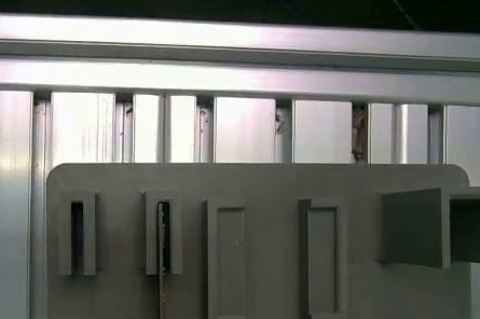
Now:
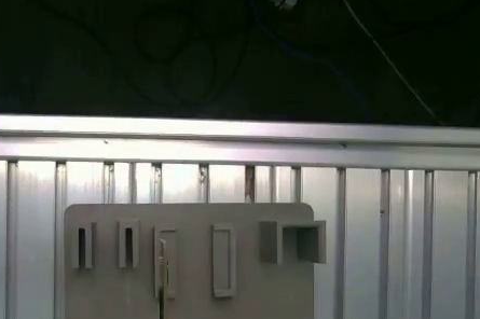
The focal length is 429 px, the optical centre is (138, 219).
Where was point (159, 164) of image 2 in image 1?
[208, 99]
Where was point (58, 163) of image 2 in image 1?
[38, 96]
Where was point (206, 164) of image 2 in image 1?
[287, 100]
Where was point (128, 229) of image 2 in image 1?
[164, 203]
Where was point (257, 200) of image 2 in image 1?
[372, 161]
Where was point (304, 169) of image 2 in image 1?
[448, 110]
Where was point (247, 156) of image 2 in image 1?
[357, 88]
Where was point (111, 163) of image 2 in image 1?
[128, 96]
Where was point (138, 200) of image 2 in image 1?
[173, 160]
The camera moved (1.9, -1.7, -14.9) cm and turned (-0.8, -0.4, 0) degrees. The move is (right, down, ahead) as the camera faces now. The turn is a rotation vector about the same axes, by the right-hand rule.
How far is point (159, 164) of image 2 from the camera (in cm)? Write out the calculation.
Match in image 1: (208, 99)
Lens distortion: small
Corrected for the turn = (208, 99) rotated by (0.8, 0.4, 0) degrees = (211, 92)
Disparity in y = 92 − 164 = -72 px
Pixels from centre = 92 − 219 = -127 px
Depth = (focal length × move down − pixels from centre × move ahead) / disparity = (429 × (-1.7) − (-127) × (-14.9)) / (-72) = (-729.3 − 1892.3) / (-72) = -2621.6 / (-72) = 36.4 cm
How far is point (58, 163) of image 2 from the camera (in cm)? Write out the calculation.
Match in image 1: (38, 96)
Lens distortion: small
Corrected for the turn = (38, 96) rotated by (0.8, 0.4, 0) degrees = (41, 90)
Disparity in y = 90 − 163 = -73 px
Pixels from centre = 90 − 219 = -129 px
Depth = (focal length × move down − pixels from centre × move ahead) / disparity = (429 × (-1.7) − (-129) × (-14.9)) / (-73) = (-729.3 − 1922.1) / (-73) = -2651.4 / (-73) = 36.3 cm
